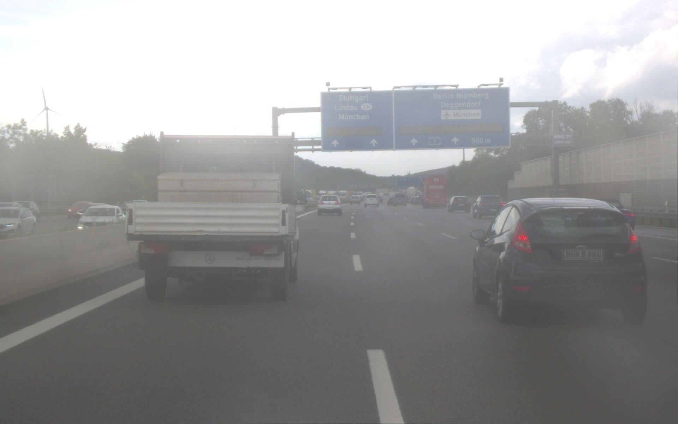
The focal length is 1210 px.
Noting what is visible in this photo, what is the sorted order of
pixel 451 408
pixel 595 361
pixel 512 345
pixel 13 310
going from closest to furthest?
pixel 451 408, pixel 595 361, pixel 512 345, pixel 13 310

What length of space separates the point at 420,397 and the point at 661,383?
2213 millimetres

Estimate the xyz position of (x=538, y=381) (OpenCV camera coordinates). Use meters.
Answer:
(1.67, 1.43, 10.01)

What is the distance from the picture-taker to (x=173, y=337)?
12785mm

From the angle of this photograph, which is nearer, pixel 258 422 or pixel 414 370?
pixel 258 422

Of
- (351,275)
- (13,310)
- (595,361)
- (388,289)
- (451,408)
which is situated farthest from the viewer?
(351,275)

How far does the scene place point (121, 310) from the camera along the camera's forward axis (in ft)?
51.6

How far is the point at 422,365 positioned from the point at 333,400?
1.94 metres

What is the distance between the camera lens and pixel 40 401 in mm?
8881

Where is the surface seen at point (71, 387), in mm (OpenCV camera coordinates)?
(-2101, 1412, 9571)

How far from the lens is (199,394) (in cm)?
924

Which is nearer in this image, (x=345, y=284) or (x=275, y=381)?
(x=275, y=381)

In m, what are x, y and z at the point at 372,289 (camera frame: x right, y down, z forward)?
(0.56, 1.29, 19.20)

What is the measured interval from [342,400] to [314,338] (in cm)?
366

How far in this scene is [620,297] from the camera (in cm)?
1197

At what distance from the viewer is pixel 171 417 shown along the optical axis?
8.35m

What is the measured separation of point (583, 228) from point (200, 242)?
4.41 metres

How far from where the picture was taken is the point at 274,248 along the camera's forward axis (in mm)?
13880

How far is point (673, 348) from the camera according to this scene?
12205 mm

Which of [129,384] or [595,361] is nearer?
[129,384]

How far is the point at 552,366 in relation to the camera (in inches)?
424

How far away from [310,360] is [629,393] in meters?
3.08

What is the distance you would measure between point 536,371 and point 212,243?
4.69 m
